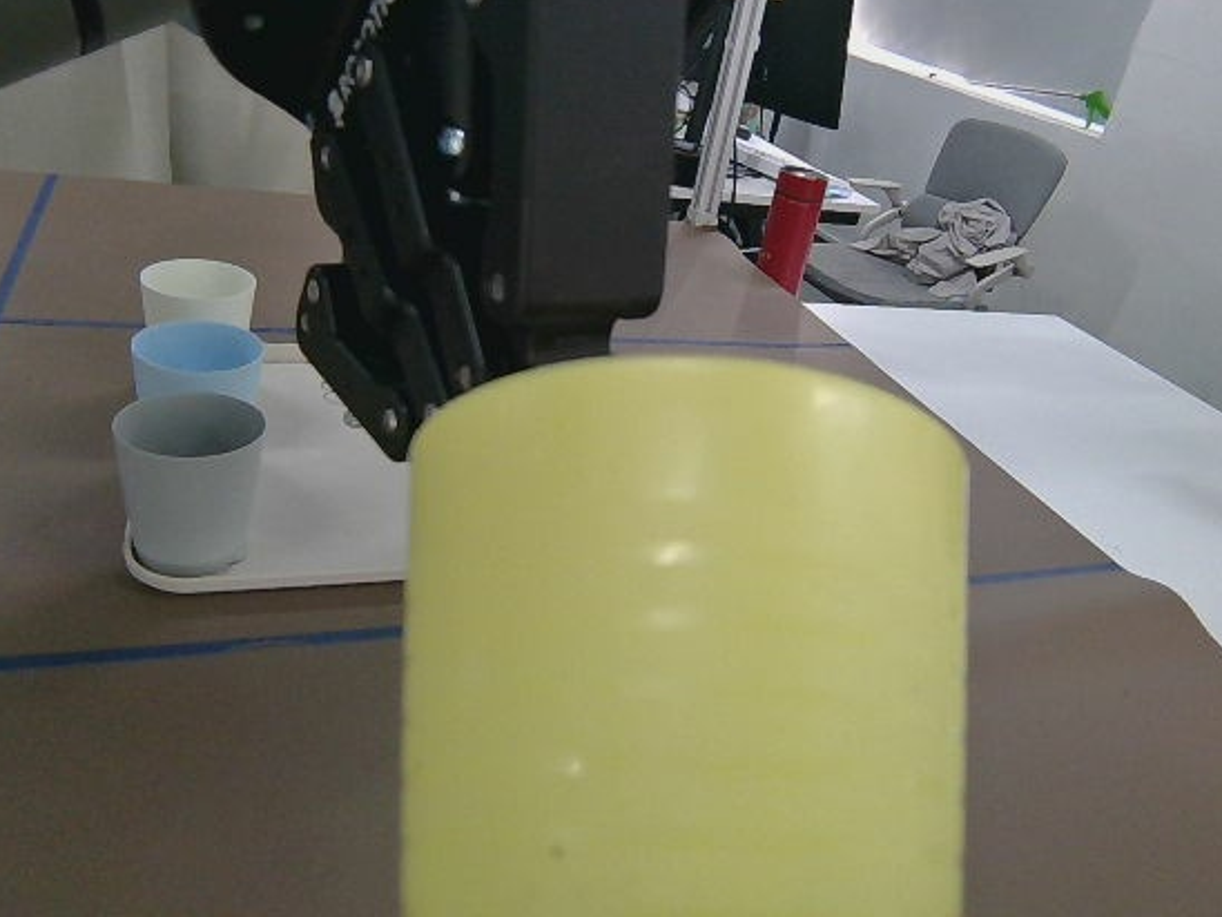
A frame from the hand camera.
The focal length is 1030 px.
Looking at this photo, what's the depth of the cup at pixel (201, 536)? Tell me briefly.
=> 56.2 cm, roughly.
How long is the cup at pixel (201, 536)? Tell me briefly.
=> close to 10.1 cm
